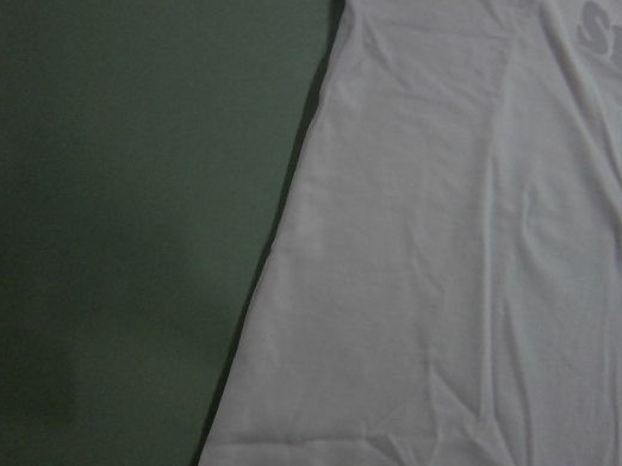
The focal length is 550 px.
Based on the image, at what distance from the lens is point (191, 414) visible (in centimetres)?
21.1

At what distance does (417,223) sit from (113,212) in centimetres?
13.7

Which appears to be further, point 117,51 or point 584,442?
point 584,442

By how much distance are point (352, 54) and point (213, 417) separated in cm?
17.0

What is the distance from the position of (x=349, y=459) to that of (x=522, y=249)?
0.139m

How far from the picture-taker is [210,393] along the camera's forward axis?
21.5cm

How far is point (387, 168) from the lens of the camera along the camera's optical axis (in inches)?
10.24

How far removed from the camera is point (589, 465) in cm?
29.1

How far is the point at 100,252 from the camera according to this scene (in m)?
0.203

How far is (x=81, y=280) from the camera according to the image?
0.654 ft

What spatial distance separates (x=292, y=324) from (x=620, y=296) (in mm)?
201

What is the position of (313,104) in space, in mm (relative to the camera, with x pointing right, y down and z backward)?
(1, -57, -247)

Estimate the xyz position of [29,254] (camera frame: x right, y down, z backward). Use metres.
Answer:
(-0.099, 0.008, -0.193)

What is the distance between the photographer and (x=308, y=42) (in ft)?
0.816

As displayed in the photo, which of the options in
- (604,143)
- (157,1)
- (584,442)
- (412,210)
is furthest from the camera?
(604,143)

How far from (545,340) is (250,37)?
207 millimetres

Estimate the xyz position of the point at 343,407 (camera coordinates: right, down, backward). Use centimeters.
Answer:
(1.4, 7.5, -23.8)

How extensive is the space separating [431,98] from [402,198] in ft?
0.180

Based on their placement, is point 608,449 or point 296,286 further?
point 608,449

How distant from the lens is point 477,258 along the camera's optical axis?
27.6cm

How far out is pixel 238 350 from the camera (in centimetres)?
22.1

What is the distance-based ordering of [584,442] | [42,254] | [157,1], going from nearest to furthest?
[42,254], [157,1], [584,442]
